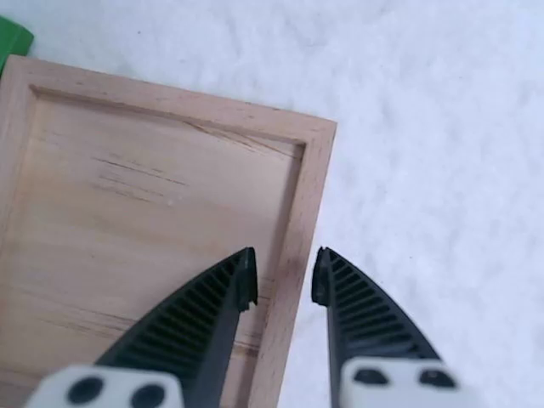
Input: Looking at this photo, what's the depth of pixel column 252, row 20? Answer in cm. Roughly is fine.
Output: 14 cm
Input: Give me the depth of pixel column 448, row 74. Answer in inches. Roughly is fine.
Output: 6 in
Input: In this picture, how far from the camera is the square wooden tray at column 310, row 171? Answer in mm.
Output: 137 mm
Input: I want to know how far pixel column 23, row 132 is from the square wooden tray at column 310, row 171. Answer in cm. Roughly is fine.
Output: 10 cm
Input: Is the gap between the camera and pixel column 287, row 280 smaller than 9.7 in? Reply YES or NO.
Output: YES
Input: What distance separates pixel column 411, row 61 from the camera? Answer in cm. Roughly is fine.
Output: 14 cm
